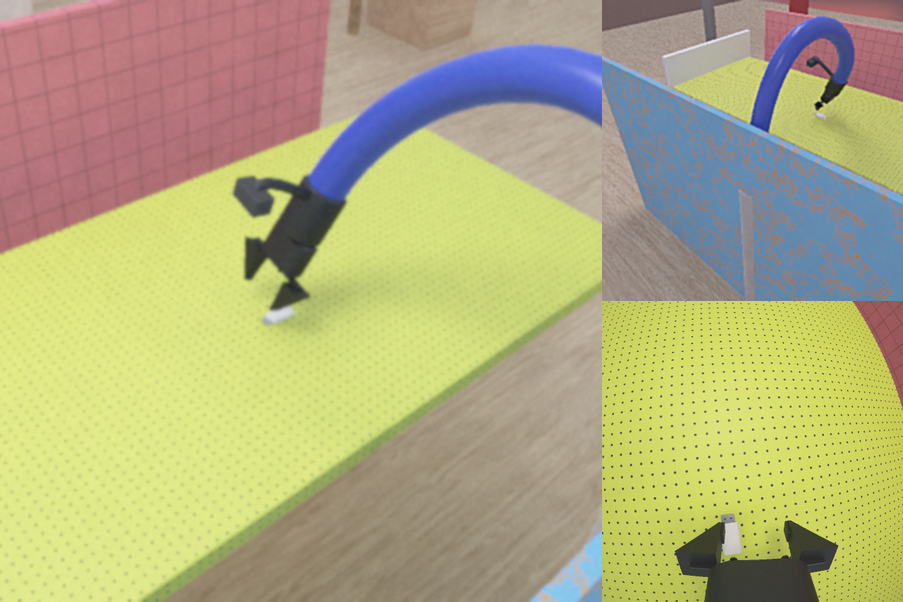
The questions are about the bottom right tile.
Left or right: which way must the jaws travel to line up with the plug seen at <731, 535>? left
